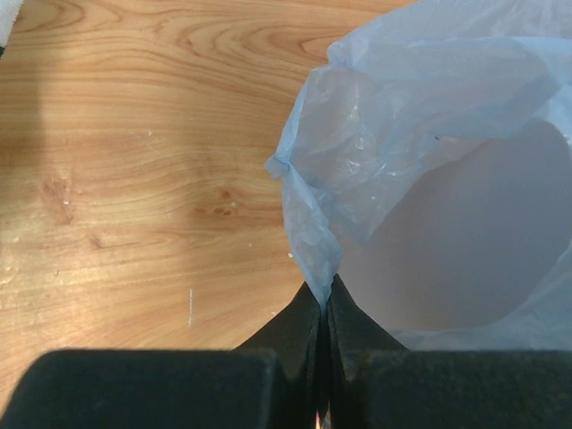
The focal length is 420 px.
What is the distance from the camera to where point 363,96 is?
0.199m

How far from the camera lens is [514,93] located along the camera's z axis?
0.225 m

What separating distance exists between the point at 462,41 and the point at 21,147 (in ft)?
0.780

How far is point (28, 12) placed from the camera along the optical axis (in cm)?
23.5

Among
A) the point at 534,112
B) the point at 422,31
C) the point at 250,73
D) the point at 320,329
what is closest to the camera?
the point at 320,329

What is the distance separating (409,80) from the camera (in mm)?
206

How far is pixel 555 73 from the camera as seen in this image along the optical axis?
0.225 metres

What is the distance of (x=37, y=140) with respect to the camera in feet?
0.786

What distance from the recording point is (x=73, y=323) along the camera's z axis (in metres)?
0.248

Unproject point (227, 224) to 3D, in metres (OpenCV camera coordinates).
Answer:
(-0.036, 0.006, 0.271)

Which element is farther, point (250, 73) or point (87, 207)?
point (250, 73)

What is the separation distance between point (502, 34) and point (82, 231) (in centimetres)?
25.4

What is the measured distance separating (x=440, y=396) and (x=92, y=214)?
249mm

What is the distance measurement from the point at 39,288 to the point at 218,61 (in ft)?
0.540

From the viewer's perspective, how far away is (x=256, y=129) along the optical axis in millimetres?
274

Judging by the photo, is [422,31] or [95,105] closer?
[422,31]

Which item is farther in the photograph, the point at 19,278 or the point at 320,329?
the point at 19,278

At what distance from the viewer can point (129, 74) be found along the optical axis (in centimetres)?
25.1

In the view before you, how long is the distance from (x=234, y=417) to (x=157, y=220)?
0.784 ft

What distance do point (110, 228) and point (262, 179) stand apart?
0.308ft

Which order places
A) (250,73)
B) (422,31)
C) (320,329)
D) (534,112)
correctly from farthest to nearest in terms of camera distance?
1. (250,73)
2. (534,112)
3. (422,31)
4. (320,329)

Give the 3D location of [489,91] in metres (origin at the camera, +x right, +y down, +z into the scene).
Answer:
(0.110, -0.067, 0.221)

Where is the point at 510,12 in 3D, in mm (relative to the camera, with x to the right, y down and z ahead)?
(119, -107, 215)
